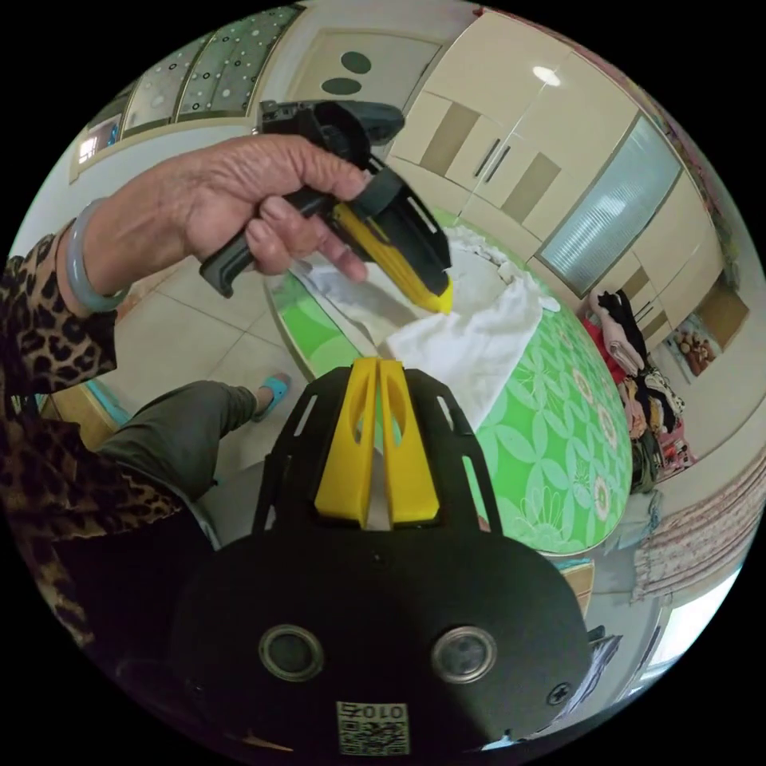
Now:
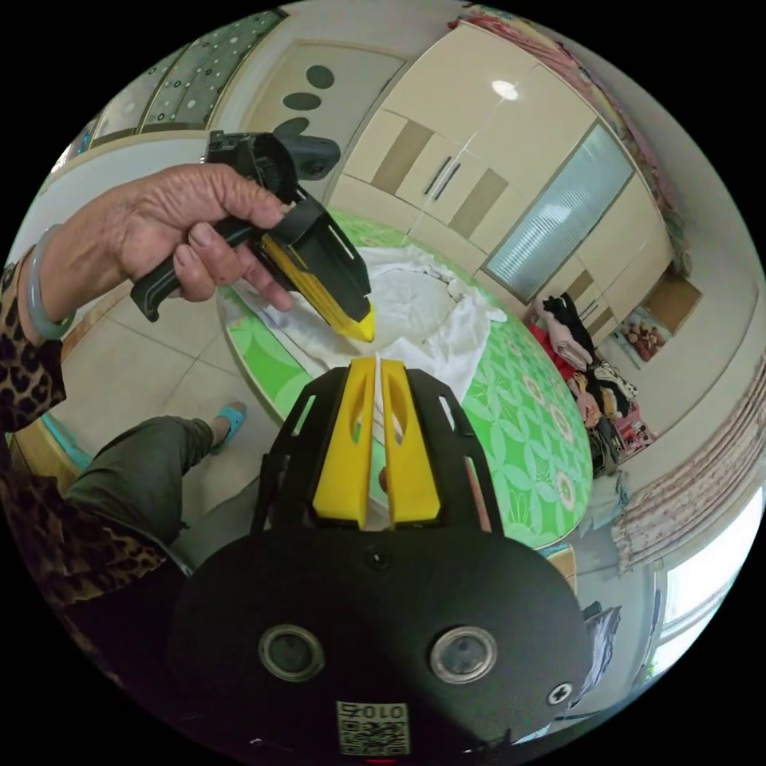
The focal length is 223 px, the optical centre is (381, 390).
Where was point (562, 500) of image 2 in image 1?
[597, 508]
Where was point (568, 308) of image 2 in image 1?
[623, 306]
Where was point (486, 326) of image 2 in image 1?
[537, 313]
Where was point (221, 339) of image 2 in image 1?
[268, 314]
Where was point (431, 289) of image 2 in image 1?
[481, 269]
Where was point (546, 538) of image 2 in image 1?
[573, 546]
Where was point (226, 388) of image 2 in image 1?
[272, 360]
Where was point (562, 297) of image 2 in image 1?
[618, 293]
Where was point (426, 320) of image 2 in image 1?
[474, 298]
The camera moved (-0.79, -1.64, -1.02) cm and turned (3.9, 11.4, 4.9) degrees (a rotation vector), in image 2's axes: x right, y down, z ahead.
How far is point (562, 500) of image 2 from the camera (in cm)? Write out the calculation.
In image 1: (597, 508)
Lens distortion: too large to triangulate
Depth ~ 29.6 cm
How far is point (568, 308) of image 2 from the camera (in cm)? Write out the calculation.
In image 1: (623, 306)
Lens distortion: too large to triangulate
Depth ~ 114.8 cm
